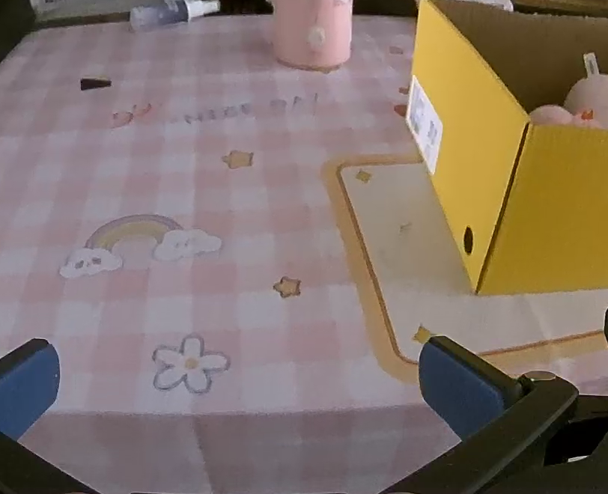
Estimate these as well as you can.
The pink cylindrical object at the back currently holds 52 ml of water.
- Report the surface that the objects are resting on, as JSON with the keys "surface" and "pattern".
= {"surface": "cloth-covered table", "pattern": "pink and white checks with printed drawings"}
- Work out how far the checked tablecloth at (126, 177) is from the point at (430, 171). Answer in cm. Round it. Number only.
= 23
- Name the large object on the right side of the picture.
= An open yellow cardboard box
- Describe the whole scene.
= A table is covered with a pink and white checked cloth printed with a rainbow, clouds, stars and a flower. An open yellow box with a pale pink item inside stands on the right, and a pink cylindrical object stands at the back. Dark gripper fingers with blue pads reach in from the lower corners.
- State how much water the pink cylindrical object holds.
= It holds 52 ml of water.
